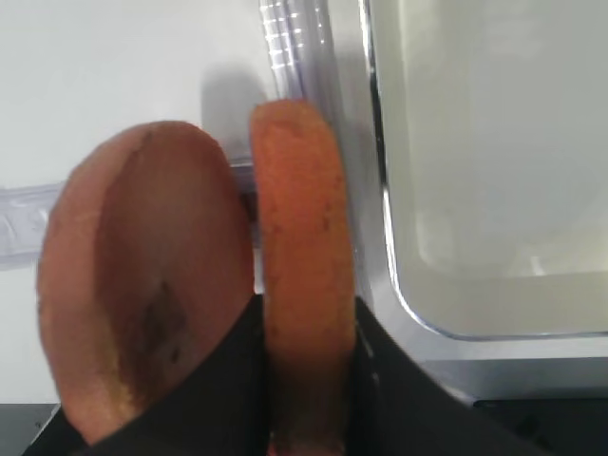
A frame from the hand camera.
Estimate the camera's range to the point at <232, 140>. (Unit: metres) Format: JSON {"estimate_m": 0.174}
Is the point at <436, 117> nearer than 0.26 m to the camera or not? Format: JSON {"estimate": true}
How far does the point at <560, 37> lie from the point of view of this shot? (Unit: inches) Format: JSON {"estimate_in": 5.7}
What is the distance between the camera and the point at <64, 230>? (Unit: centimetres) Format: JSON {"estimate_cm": 9.7}
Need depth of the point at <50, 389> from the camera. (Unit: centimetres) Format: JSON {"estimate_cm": 25.2}
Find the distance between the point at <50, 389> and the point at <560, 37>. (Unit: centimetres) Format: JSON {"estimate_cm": 28.4}
